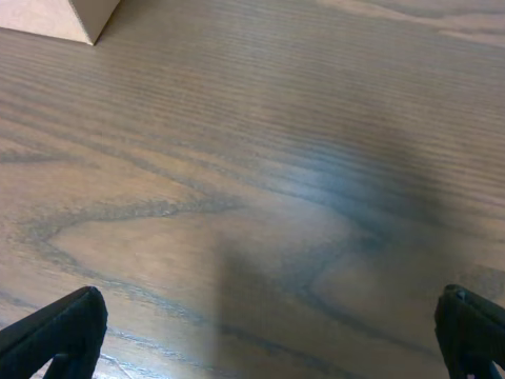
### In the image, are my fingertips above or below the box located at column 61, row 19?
Below.

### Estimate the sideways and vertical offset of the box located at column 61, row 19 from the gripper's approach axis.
Left: 13.6 cm, up: 8.0 cm.

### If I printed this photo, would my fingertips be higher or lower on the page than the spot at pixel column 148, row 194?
Lower.

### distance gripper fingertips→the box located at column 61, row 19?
About 23.4 cm.

